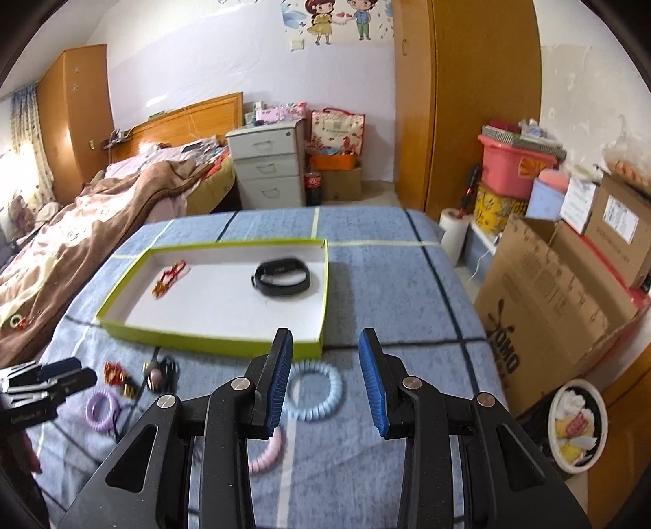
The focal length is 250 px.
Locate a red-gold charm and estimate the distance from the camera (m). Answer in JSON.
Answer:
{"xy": [169, 279], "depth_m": 0.300}

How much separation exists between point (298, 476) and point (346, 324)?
147mm

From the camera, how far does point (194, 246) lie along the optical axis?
0.316 m

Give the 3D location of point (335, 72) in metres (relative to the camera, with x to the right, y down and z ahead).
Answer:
(0.075, -1.343, 1.276)

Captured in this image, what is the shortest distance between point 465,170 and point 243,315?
103.0cm

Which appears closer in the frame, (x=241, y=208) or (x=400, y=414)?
(x=400, y=414)

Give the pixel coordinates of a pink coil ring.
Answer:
(267, 456)

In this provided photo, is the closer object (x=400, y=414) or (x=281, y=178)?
(x=400, y=414)

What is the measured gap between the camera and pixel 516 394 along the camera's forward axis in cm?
44.8

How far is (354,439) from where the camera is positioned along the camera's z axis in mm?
154

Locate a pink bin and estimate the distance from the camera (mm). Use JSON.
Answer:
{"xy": [513, 167], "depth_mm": 651}

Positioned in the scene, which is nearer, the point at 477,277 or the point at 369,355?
the point at 369,355

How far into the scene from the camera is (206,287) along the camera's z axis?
0.287 m

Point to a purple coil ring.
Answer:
[102, 409]

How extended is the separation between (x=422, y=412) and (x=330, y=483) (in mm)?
125

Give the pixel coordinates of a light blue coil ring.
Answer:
(313, 391)

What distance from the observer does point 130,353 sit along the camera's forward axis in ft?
0.684

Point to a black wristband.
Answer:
(281, 277)

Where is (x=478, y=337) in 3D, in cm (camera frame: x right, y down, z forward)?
(15.4, 6.4, 21.0)

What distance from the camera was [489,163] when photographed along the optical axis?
75.0cm

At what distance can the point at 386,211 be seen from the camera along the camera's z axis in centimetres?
41.4

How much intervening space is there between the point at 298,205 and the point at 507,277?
47.01 inches

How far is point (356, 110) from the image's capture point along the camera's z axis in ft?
4.706
